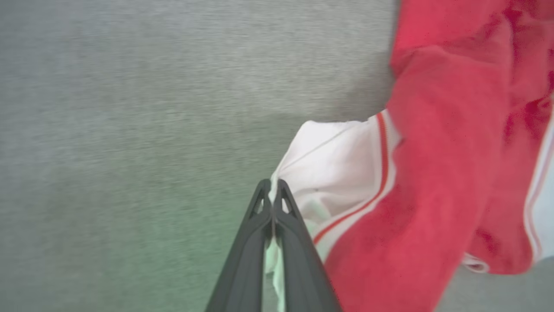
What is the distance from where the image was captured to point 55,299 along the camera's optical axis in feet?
0.405

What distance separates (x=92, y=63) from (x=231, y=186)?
0.138m

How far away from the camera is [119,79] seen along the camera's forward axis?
15.4 cm

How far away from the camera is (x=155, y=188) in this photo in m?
0.143

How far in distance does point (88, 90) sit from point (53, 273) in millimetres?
123

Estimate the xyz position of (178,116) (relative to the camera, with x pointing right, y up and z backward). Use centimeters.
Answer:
(-7.1, 2.4, -15.5)

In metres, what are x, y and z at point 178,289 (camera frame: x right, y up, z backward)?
(-0.062, -0.090, -0.135)

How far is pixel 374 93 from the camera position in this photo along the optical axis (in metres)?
0.188

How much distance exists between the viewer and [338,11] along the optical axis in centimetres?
20.5

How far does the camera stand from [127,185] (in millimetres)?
141

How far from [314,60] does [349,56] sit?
35 millimetres

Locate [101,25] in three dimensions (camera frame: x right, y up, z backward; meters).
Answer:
(-0.136, 0.098, -0.161)

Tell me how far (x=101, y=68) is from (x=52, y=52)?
0.134ft

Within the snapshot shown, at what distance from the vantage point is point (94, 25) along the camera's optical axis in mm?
160

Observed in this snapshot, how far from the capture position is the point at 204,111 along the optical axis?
159mm

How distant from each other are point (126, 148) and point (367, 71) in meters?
0.205

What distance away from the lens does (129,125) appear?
0.487 ft

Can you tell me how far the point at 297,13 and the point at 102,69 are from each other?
0.168 meters
